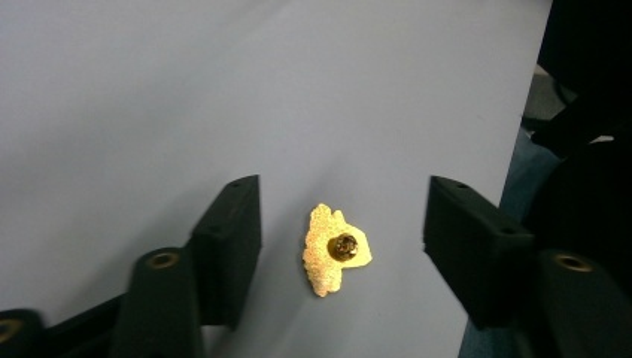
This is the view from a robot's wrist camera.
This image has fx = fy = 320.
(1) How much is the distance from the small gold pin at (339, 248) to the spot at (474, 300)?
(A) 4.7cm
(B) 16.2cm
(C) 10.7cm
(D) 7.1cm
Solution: D
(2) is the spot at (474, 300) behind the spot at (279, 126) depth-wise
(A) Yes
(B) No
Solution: B
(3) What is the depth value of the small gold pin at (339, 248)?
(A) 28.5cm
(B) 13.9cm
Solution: B
